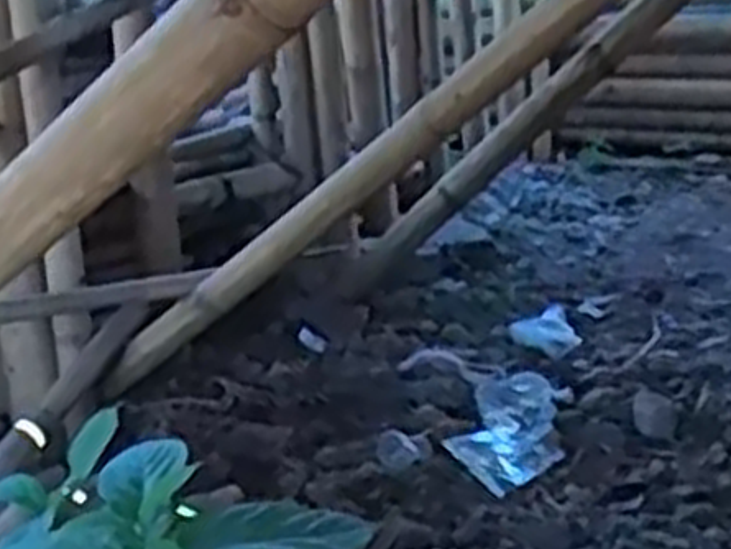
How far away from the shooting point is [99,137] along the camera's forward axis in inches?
33.78

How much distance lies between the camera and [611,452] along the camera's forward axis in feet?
7.02

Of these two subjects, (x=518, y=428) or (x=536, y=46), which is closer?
(x=536, y=46)

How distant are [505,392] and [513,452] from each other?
0.723 feet

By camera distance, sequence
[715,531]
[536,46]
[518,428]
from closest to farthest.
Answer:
[536,46] → [715,531] → [518,428]

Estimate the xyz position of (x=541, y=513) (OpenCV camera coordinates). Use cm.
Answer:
(27.5, 37.4, 192.2)

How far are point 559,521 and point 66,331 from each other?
0.84m

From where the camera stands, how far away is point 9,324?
6.277ft

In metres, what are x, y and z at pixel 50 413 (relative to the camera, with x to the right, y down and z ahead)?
(-0.471, 0.208, 1.834)

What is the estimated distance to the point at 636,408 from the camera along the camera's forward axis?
7.514 feet

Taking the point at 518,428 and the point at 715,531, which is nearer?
the point at 715,531

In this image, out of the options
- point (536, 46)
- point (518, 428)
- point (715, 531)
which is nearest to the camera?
point (536, 46)

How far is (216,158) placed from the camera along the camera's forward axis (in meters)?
2.79

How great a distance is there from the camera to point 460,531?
6.124 ft

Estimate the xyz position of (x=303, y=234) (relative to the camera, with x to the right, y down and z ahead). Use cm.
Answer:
(-9.4, -5.9, 188.0)

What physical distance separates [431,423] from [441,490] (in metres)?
0.26

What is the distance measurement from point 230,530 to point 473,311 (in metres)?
1.65

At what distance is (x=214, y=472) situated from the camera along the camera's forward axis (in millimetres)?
2015

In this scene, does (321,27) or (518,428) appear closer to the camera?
(518,428)

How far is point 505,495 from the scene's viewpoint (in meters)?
1.98

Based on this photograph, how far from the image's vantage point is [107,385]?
79.08 inches

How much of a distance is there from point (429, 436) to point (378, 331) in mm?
545

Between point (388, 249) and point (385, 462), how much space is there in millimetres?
832
